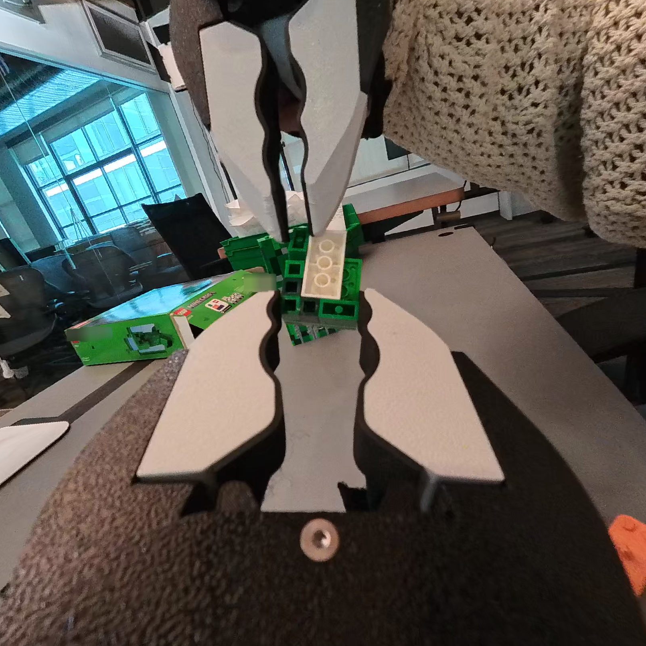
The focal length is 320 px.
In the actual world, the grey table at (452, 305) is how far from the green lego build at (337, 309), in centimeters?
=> 33.8 cm
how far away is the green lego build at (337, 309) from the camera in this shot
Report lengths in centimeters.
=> 13.2 cm
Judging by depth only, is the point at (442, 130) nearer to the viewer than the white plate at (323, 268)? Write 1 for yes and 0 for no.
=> 0
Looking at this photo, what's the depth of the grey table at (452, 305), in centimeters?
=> 42.7 cm
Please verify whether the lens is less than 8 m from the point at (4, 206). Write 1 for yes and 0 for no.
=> 1
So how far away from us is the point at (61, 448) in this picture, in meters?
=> 0.361 m
